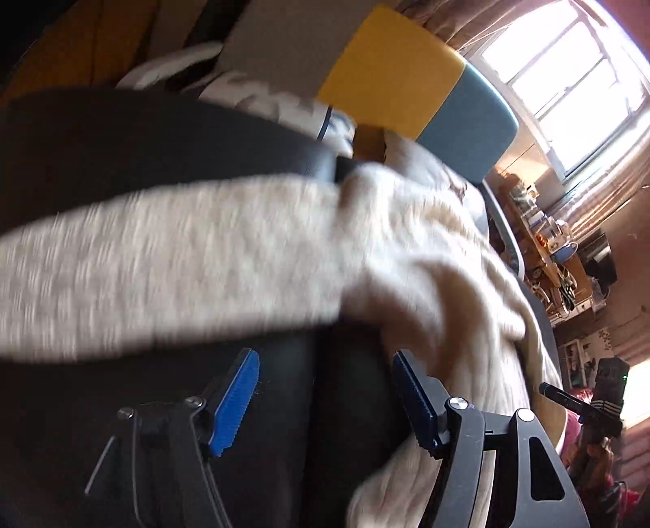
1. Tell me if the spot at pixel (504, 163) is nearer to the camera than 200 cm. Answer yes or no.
Yes.
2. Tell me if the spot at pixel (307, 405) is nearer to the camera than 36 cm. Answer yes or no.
Yes.
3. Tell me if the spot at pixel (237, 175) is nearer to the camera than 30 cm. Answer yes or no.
Yes.
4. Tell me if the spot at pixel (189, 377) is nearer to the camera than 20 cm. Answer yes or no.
Yes.
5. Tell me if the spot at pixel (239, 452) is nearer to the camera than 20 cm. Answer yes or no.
Yes.
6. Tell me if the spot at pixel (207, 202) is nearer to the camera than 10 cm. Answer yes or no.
No.
